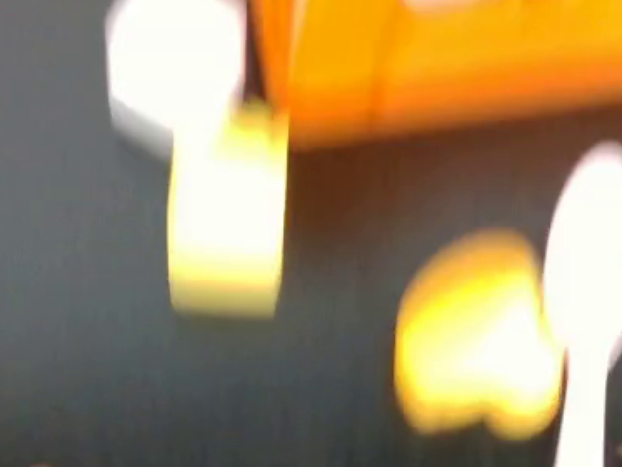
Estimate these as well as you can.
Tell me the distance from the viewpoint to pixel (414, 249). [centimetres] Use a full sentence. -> Measured from the camera, pixel (414, 249) is 37.6cm away.
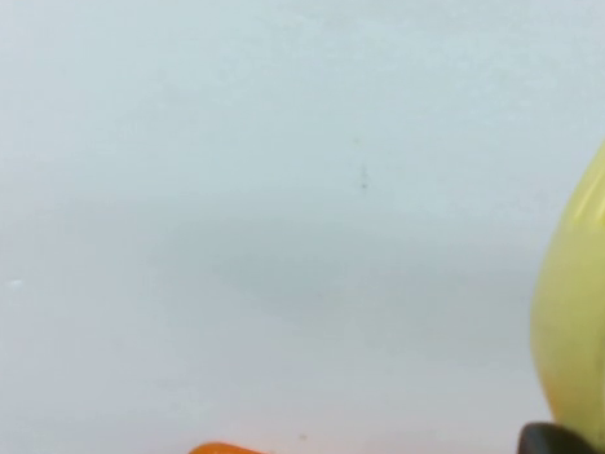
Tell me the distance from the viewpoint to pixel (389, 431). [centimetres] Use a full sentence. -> Measured from the camera, pixel (389, 431) is 24.2cm away.
